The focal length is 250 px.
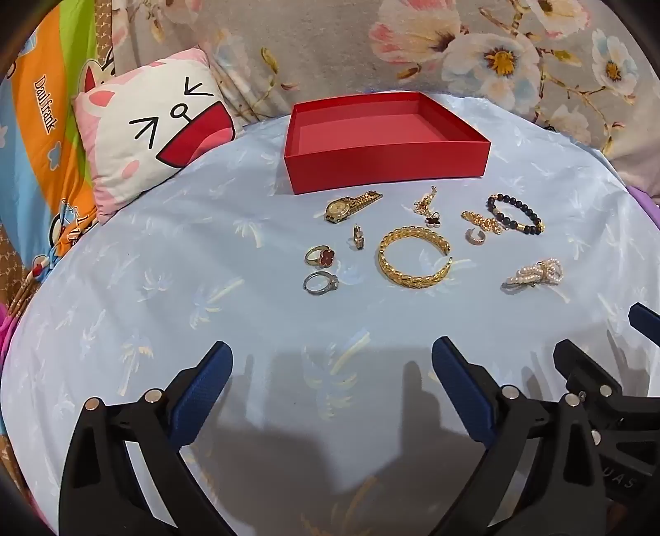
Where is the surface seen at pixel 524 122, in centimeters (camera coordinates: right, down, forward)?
(38.0, -28.4, 32.3)

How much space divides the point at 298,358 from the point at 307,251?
0.302 feet

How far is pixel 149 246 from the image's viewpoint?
0.245 metres

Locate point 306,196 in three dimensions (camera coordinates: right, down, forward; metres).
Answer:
(-0.026, -0.079, 0.271)

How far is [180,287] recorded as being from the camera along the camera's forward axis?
7.52 inches

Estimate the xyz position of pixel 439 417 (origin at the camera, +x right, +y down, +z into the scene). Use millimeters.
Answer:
(55, 76, 104)

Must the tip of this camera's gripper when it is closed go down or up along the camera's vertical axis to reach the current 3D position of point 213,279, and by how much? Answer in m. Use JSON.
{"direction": "up", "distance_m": 0.025}

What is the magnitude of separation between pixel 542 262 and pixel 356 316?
0.512ft

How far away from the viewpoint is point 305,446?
0.337 feet

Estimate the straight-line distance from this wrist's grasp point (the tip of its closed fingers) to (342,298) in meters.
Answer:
0.041

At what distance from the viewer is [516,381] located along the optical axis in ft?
0.350

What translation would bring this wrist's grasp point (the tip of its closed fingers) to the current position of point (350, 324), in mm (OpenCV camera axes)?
(12, 0, 22)

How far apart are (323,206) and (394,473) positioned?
0.755 ft

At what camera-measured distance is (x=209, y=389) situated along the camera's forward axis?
0.279 ft

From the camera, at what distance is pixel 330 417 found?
0.113 metres

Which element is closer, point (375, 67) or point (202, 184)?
point (202, 184)

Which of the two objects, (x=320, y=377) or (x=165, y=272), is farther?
(x=165, y=272)

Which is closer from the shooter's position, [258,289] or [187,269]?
[258,289]

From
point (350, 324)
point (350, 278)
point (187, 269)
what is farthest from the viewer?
point (187, 269)

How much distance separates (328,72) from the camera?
414 millimetres

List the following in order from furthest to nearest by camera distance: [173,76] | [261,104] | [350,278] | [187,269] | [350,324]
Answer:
[261,104] > [173,76] > [187,269] > [350,278] > [350,324]

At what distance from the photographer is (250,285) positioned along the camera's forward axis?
18.5cm

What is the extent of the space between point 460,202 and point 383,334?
175 mm

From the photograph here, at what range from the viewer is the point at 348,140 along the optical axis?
35.6 centimetres

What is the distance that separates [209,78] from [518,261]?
661 millimetres

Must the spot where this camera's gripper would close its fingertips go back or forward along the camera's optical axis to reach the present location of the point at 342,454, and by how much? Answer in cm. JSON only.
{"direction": "back", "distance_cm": 3.2}

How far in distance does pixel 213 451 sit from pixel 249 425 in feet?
0.090
